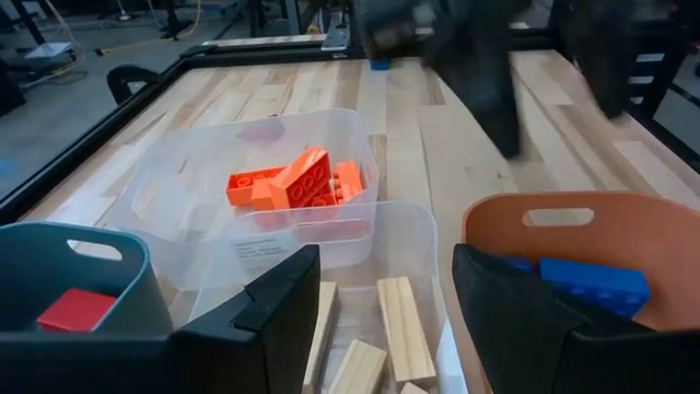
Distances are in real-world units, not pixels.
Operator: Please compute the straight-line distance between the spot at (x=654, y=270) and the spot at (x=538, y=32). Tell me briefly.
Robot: About 59 cm apart.
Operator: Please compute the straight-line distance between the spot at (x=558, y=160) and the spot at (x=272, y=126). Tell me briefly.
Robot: About 31 cm apart.
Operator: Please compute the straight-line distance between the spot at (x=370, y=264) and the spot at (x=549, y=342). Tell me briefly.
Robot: About 23 cm apart.
